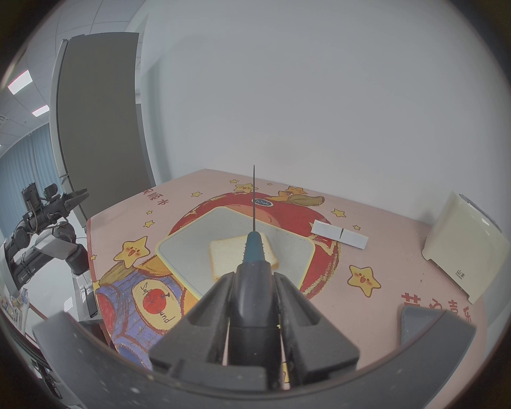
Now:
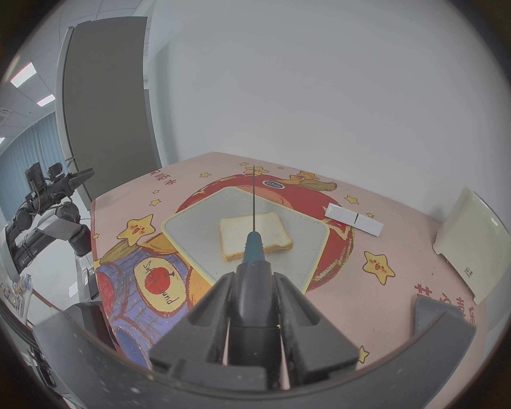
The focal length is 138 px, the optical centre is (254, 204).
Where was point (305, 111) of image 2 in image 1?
[291, 128]
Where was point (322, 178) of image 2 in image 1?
[310, 192]
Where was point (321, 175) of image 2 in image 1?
[309, 189]
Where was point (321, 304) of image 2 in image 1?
hidden
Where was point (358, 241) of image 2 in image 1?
[343, 255]
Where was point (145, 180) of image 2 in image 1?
[138, 199]
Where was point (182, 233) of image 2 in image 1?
[175, 255]
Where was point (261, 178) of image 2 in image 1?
[251, 195]
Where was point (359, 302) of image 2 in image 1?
[343, 315]
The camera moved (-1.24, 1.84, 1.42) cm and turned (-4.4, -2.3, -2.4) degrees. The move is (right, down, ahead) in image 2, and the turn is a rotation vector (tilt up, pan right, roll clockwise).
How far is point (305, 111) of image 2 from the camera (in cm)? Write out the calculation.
Same point in image 1: (291, 128)
Lens distortion: too large to triangulate
Depth by eye ≈ 35.1 cm
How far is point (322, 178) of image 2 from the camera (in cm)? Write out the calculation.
Same point in image 1: (310, 192)
Lens distortion: too large to triangulate
Depth by eye ≈ 39.9 cm
